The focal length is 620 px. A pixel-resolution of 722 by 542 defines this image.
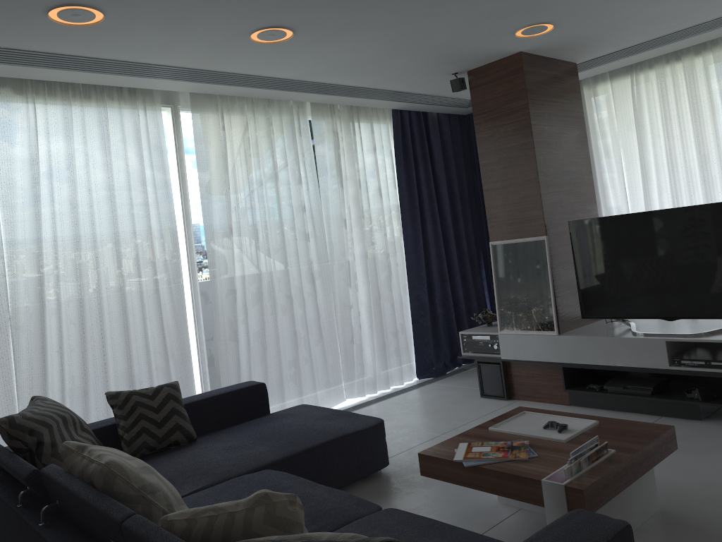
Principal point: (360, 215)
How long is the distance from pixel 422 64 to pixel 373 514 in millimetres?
3171

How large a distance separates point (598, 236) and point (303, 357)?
2428mm

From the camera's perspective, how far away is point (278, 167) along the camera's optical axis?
5.08 metres

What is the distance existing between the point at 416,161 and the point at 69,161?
3.22 metres

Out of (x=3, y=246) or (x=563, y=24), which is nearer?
(x=3, y=246)

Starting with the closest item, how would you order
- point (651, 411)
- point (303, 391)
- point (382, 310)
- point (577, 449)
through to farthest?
point (577, 449) < point (651, 411) < point (303, 391) < point (382, 310)

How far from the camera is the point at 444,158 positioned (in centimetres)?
644

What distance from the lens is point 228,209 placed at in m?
4.61

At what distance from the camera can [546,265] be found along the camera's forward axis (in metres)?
4.44

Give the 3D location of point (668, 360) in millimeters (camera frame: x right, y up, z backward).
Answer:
(1886, -887, -3816)

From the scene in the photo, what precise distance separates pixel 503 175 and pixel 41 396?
333 centimetres

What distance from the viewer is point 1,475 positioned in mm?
2885

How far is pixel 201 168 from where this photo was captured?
15.0 ft

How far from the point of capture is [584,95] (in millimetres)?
5793

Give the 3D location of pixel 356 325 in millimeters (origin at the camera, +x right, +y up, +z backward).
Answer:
(-40, -952, -5381)

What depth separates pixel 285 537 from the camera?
1525mm

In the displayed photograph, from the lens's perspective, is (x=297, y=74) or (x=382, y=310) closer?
(x=297, y=74)

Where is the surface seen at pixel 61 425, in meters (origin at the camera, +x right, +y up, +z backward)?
(-1.40, -0.98, -2.92)

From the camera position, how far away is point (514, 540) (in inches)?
102

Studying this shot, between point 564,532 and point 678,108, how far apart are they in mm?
4487

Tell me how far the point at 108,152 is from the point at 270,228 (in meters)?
1.36

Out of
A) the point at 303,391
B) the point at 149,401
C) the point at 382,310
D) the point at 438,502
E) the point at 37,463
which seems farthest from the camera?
the point at 382,310

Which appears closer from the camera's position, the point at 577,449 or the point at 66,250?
the point at 577,449
